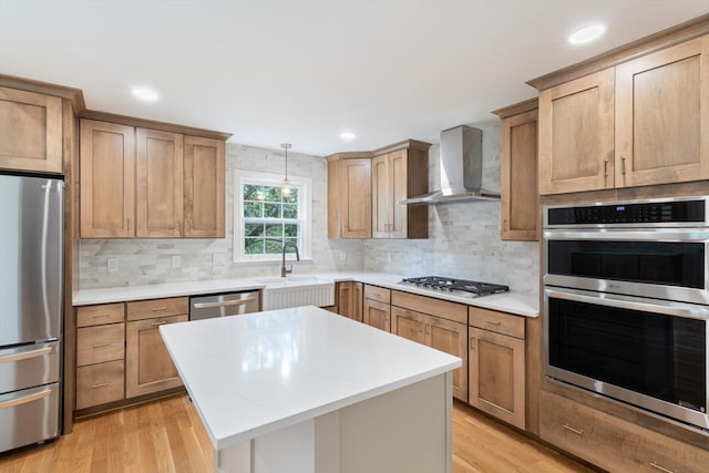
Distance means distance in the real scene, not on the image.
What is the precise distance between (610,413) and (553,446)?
22.2 inches

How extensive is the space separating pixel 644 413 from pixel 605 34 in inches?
77.8

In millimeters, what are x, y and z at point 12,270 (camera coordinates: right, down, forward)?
(-2236, 225, 2340)

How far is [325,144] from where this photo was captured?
4.05 m

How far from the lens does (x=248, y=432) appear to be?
0.93 m

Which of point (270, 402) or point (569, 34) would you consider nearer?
point (270, 402)

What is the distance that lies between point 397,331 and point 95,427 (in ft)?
8.43

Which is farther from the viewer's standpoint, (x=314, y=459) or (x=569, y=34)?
(x=569, y=34)

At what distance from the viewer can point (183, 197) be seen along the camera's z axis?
347cm

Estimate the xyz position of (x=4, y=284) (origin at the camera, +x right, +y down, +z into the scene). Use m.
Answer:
(-2.26, 0.31, 2.31)

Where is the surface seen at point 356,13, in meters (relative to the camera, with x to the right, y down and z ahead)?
(0.01, -1.03, 1.66)

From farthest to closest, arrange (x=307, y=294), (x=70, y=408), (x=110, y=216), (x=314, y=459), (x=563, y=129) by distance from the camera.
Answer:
(x=307, y=294) → (x=110, y=216) → (x=70, y=408) → (x=563, y=129) → (x=314, y=459)

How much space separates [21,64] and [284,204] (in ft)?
8.68

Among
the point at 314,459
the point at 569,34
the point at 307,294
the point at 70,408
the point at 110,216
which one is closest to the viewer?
the point at 314,459

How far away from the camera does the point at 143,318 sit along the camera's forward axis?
2994 millimetres

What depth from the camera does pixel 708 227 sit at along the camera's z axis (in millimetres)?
1676

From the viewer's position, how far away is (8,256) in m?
2.32

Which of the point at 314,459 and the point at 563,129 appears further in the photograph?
the point at 563,129

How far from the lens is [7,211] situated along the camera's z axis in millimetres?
2318

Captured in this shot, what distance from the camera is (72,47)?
1965 mm

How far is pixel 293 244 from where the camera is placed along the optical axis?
13.6ft

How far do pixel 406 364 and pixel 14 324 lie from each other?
2636 mm

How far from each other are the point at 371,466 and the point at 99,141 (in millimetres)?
3327
